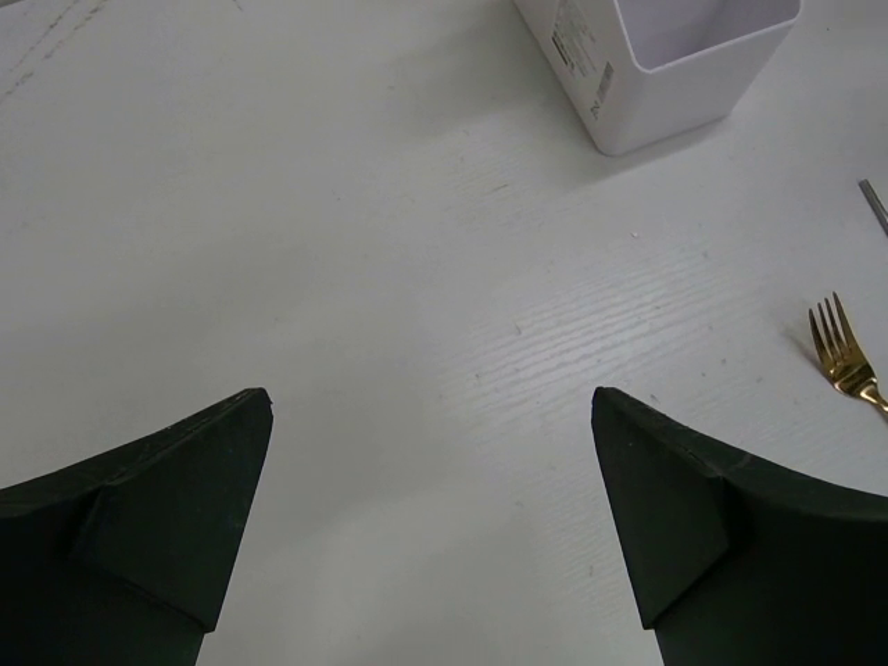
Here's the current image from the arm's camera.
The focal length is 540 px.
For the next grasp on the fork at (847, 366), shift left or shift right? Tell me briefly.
My answer: right.
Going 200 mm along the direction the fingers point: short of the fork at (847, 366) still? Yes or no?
No.
